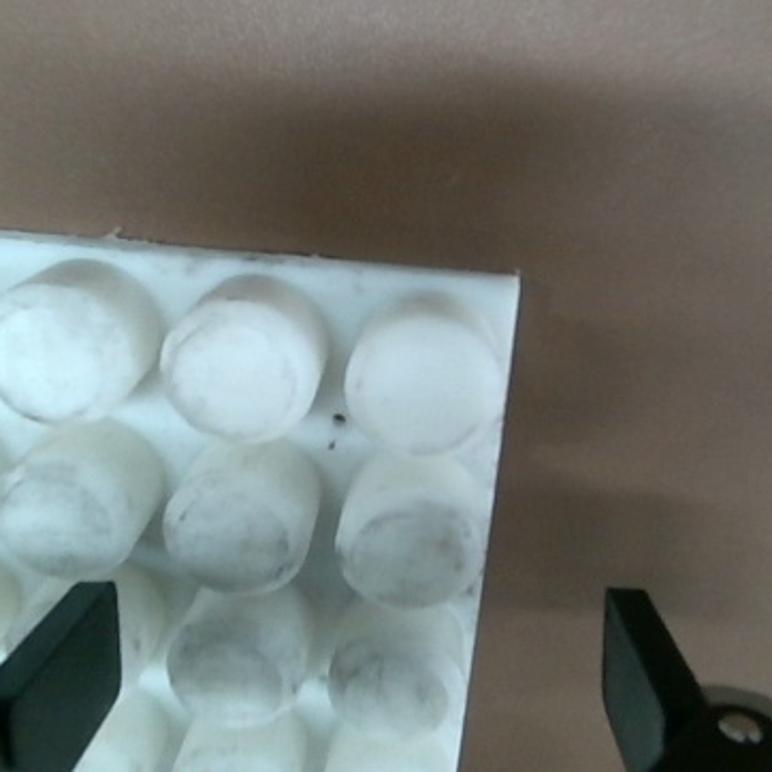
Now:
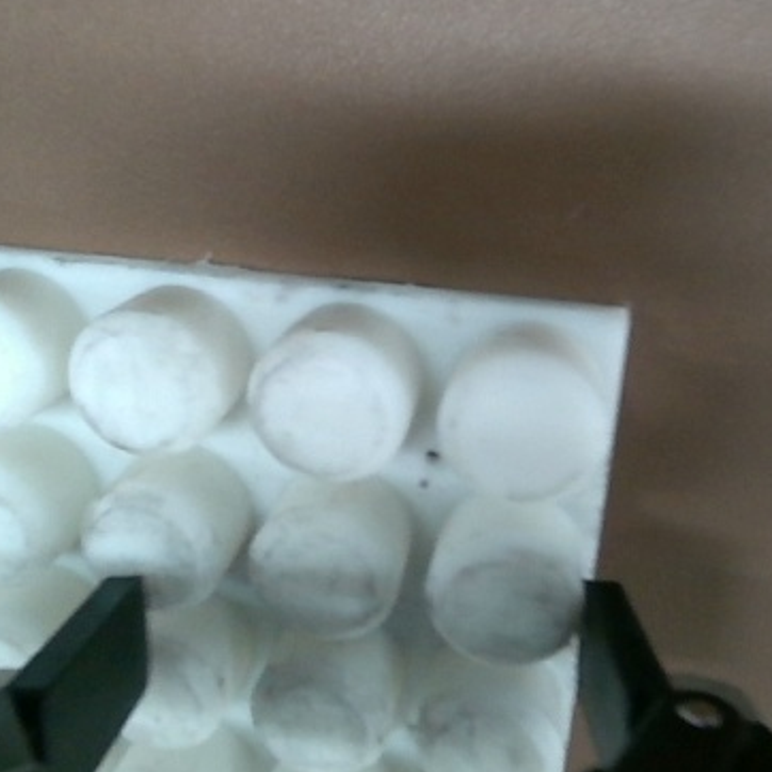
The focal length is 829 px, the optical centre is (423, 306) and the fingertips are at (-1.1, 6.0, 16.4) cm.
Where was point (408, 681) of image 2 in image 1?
[319, 630]
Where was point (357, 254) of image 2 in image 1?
[263, 229]
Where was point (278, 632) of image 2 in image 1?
[192, 592]
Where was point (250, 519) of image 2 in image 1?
[163, 484]
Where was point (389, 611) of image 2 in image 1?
[301, 565]
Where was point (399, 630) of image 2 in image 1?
[311, 582]
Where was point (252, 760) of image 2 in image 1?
[169, 717]
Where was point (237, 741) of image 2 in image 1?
[152, 700]
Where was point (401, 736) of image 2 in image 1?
[314, 683]
